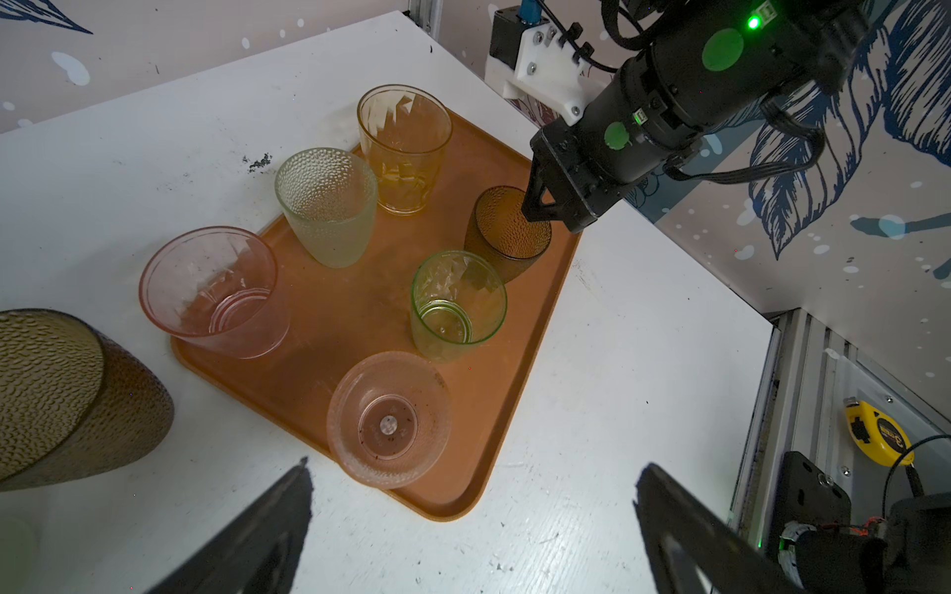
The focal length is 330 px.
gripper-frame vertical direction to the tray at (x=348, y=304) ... down
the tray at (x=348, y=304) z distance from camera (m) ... 0.304
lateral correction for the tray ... left
